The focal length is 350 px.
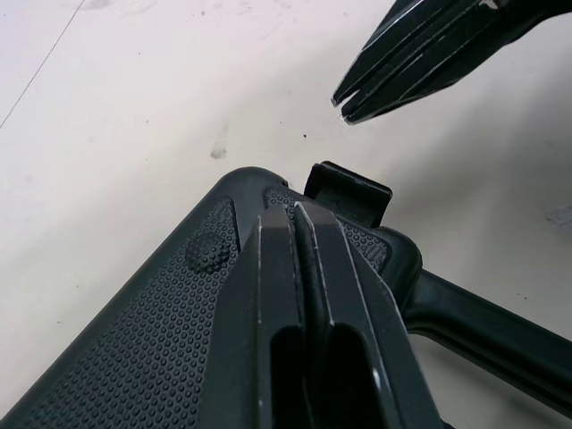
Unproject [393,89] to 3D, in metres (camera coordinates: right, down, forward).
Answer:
(0.037, -0.043, 0.120)

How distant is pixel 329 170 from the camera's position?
13.0 cm

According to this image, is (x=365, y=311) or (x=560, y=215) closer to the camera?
(x=365, y=311)

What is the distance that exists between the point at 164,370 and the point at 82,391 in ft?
0.068

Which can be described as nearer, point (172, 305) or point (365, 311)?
point (365, 311)

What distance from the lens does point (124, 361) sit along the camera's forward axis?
0.285 ft

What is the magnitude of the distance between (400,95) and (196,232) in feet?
0.268

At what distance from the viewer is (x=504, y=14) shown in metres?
0.105

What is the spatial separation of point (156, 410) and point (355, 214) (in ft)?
0.281

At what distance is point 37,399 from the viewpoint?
8.5 centimetres

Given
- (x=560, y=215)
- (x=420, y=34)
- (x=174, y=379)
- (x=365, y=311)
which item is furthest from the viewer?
(x=560, y=215)

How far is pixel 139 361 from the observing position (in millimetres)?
86

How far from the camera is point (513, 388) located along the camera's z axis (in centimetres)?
11.2

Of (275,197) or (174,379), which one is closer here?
(174,379)

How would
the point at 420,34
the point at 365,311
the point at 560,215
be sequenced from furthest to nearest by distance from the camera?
the point at 560,215
the point at 420,34
the point at 365,311

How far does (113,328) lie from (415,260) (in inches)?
3.46

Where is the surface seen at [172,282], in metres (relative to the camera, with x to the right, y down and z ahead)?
(-0.031, 0.019, 0.097)

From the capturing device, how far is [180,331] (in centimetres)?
8.9

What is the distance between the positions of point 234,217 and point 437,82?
0.080 m

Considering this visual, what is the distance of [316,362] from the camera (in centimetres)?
6.0

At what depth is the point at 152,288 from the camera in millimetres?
98

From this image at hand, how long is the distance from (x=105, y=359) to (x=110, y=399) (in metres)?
0.010

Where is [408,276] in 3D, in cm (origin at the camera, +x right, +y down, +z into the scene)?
(3.7, 1.9, 10.5)
